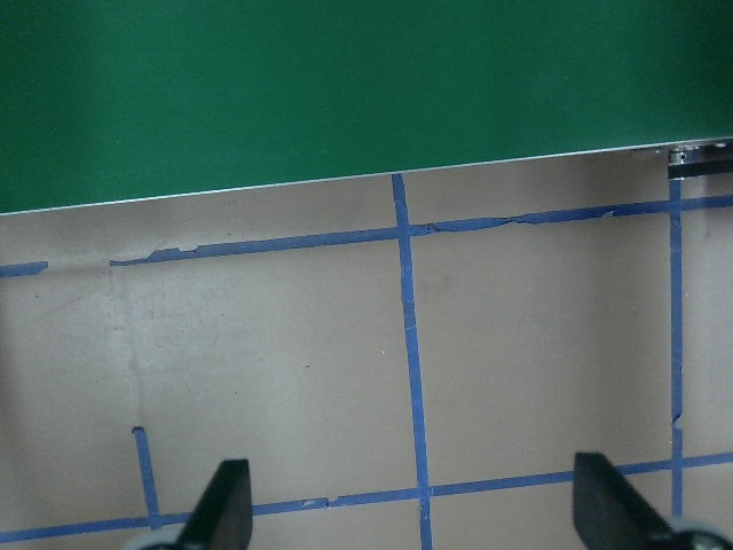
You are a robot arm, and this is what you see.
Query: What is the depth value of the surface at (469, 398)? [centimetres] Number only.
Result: 48.2
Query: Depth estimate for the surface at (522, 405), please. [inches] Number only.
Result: 19.1
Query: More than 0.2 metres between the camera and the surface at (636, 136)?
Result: yep
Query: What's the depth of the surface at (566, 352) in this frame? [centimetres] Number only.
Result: 47.9
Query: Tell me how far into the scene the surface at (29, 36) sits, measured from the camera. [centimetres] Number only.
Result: 35.7
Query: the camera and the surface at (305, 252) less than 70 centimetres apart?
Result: yep
